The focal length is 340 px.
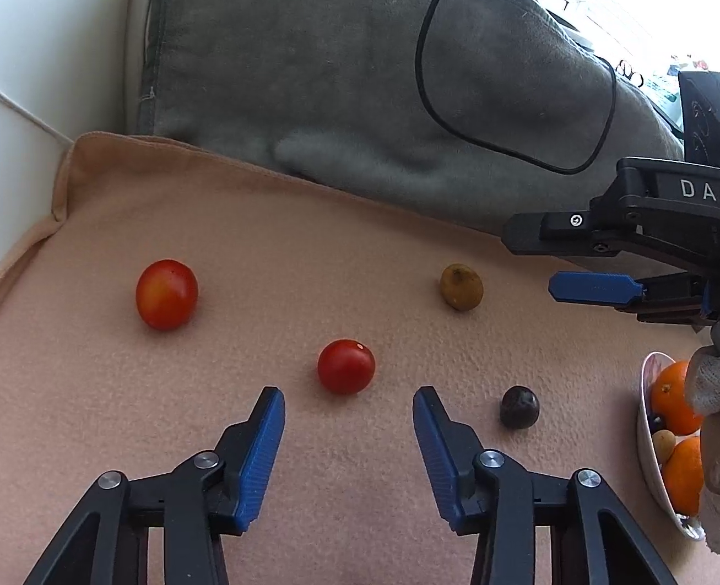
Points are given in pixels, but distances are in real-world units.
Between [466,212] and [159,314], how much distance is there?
209 mm

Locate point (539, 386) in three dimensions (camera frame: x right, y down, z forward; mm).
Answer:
(115, 58, 189)

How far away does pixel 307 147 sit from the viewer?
0.740ft

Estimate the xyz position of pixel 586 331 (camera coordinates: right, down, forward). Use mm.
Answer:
(194, 31, 242)

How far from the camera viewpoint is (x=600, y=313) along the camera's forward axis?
0.27 metres

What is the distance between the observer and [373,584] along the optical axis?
94 mm

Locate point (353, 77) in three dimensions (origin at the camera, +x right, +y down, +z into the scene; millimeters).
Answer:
(-3, -139, 188)

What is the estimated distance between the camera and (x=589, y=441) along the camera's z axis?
0.555 ft

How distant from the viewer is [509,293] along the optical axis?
9.40 inches

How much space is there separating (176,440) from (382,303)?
0.430 feet

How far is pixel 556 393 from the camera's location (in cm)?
18.8

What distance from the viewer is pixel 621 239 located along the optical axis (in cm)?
9.9

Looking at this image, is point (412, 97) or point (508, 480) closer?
point (508, 480)

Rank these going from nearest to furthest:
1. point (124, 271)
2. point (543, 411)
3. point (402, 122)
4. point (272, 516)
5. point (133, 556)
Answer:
point (133, 556) → point (272, 516) → point (124, 271) → point (543, 411) → point (402, 122)

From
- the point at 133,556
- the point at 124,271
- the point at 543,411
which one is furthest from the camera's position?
the point at 543,411

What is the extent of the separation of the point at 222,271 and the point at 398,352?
0.342 ft

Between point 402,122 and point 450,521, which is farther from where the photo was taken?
point 402,122

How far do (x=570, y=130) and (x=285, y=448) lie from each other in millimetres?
268

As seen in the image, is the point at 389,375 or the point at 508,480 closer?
the point at 508,480

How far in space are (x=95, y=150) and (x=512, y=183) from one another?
28.8 cm

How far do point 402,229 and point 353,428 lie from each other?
0.500ft

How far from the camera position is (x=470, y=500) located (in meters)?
0.07

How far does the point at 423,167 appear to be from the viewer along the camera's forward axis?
0.22 meters
